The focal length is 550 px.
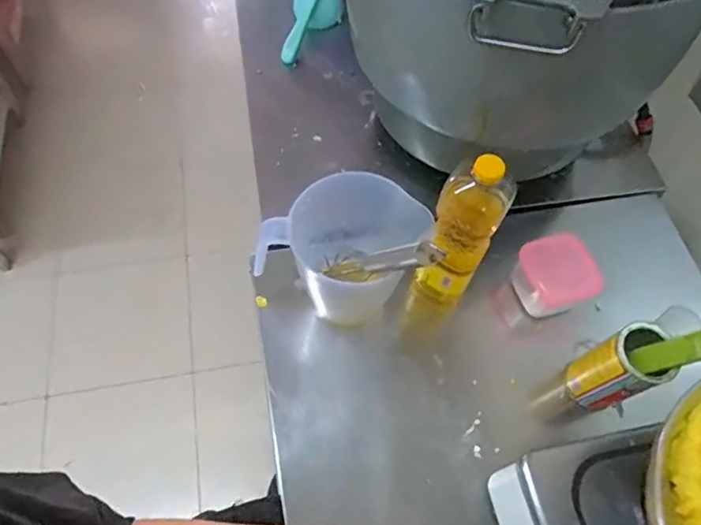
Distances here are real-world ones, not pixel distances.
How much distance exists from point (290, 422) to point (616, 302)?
580 mm

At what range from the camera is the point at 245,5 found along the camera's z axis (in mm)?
1146

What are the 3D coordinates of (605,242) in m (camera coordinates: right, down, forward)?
(0.419, -0.033, 0.898)

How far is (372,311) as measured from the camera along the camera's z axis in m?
0.751

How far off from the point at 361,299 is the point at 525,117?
34.6 cm

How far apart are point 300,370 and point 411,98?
444 millimetres

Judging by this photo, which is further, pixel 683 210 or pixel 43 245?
pixel 43 245

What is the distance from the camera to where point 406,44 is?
2.551ft

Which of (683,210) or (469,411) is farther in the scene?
(683,210)

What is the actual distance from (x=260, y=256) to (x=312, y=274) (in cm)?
8.6

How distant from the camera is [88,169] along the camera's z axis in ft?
6.703

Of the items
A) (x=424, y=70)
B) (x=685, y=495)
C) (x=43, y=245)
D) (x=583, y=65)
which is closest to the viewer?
(x=685, y=495)

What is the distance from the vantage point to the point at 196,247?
180.4 cm

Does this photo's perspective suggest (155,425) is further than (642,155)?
Yes

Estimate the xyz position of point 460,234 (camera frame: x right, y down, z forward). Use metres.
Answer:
(0.129, -0.033, 0.643)

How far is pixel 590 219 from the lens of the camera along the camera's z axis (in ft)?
2.932

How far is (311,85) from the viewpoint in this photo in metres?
1.063

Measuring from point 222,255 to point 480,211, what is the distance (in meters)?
1.307

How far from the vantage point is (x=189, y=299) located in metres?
1.837

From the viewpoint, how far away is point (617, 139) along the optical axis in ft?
3.208

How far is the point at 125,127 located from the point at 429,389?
186.4cm

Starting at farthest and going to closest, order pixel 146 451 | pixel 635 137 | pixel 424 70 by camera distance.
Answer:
pixel 146 451
pixel 635 137
pixel 424 70

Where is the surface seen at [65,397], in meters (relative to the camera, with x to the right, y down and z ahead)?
(-0.793, 0.377, 1.525)
